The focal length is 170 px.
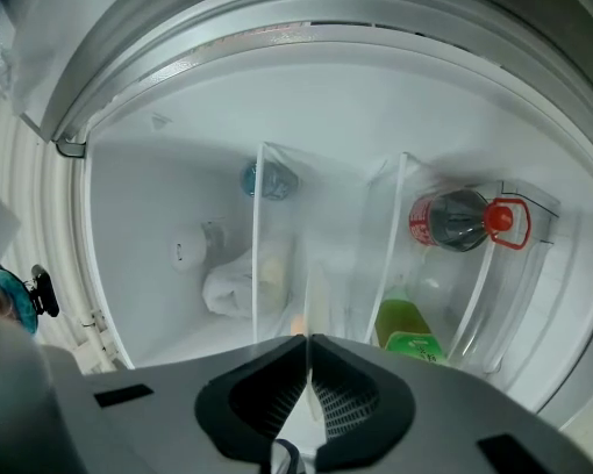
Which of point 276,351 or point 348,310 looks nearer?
point 276,351

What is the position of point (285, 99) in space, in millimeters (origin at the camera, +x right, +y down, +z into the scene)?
(-11, -123, 137)

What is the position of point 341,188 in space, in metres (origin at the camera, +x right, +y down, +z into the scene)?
(0.127, -0.140, 0.490)

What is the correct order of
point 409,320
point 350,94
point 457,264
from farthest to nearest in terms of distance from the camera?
1. point 457,264
2. point 409,320
3. point 350,94

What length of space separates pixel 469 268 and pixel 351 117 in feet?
1.655

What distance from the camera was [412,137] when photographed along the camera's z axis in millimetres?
161

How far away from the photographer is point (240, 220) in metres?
0.556

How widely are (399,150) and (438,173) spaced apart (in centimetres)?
11.0

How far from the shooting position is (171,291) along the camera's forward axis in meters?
0.337

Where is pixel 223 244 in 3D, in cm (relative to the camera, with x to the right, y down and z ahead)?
(-21.1, 2.0, 49.6)

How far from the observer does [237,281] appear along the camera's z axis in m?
0.426

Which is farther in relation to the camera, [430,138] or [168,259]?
[168,259]

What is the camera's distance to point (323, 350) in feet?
0.269

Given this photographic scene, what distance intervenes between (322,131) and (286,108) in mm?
58

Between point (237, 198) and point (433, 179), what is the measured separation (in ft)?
1.690

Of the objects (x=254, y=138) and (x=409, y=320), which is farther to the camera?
(x=409, y=320)

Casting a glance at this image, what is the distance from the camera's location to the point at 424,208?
0.821ft

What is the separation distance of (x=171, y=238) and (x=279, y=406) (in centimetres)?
37.6

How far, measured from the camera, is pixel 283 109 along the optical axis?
0.509ft

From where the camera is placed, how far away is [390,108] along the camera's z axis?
0.408 feet

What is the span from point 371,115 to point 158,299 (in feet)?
1.508

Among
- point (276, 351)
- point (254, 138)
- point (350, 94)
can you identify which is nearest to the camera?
point (276, 351)

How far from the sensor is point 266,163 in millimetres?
317
